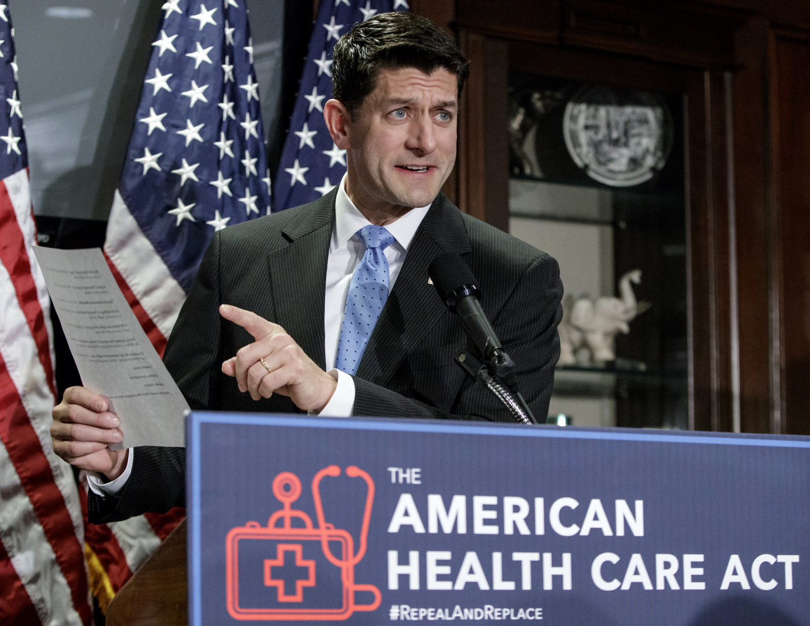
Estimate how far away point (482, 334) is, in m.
2.293
